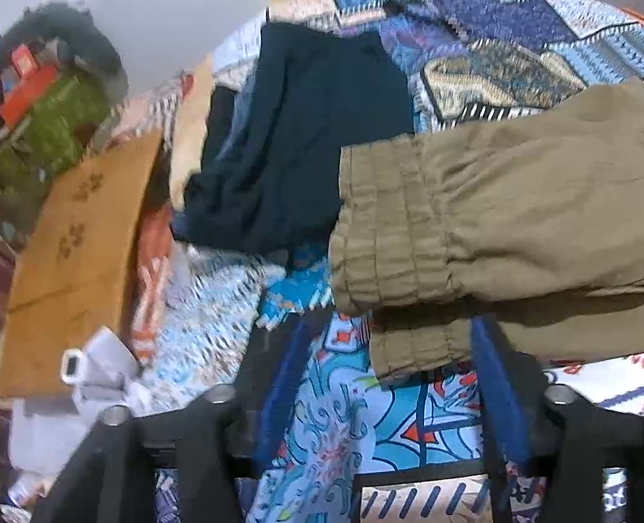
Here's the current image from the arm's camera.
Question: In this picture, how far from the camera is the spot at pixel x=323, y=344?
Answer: About 23.8 cm

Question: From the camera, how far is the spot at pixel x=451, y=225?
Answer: About 16.2 cm

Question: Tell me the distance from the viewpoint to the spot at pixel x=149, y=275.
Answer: About 50.2 cm

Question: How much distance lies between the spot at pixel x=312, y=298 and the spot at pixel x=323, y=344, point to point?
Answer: About 7.5 cm

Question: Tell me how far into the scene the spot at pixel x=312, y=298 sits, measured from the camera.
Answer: About 31.0 cm

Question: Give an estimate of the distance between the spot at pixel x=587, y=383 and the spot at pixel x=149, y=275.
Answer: About 52.1 cm

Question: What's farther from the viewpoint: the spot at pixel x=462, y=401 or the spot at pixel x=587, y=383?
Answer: The spot at pixel x=462, y=401

